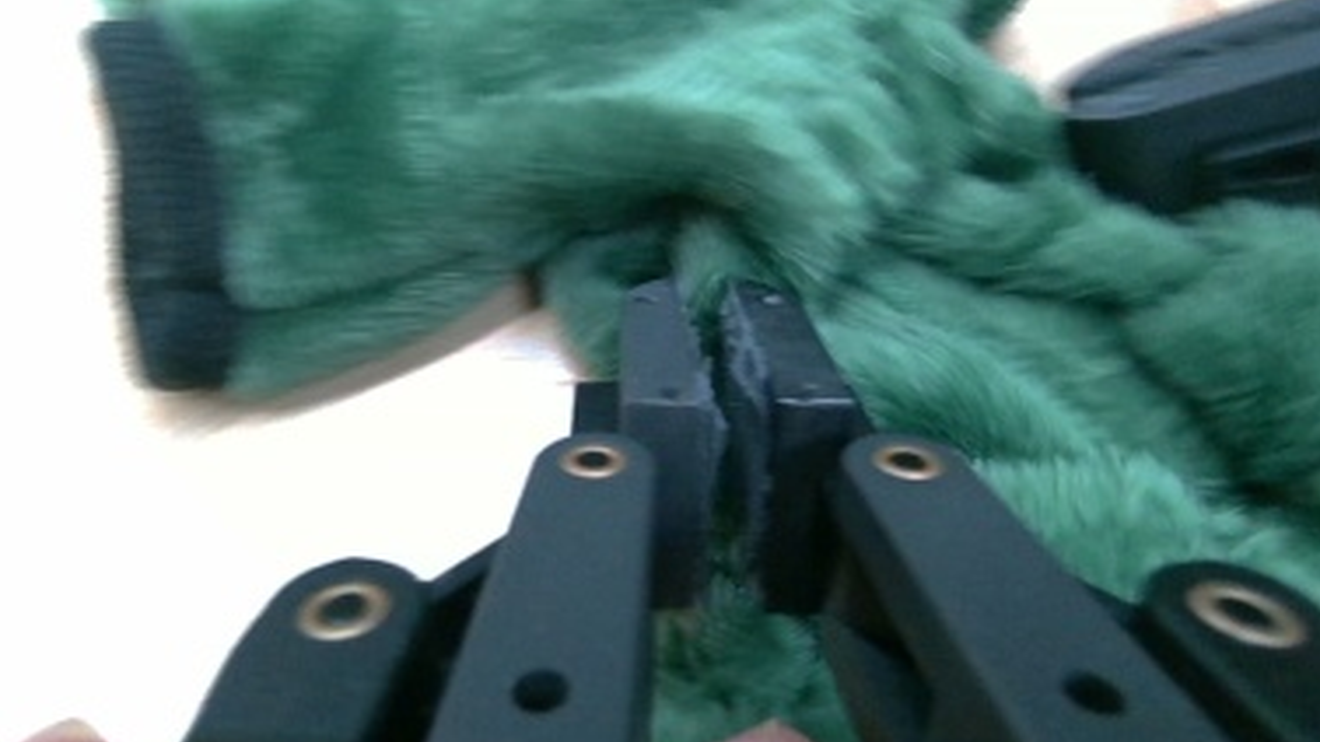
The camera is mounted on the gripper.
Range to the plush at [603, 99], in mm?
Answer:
The plush at [603, 99] sits about 103 mm away.
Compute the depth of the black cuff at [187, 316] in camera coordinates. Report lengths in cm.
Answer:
10.1 cm from the camera.
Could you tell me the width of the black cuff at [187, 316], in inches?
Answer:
Best guess: 0.5 in.
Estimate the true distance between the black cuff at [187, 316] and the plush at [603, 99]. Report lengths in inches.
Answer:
About 2.5 in.
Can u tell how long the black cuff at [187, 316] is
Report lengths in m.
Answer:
Roughly 0.049 m at its longest.
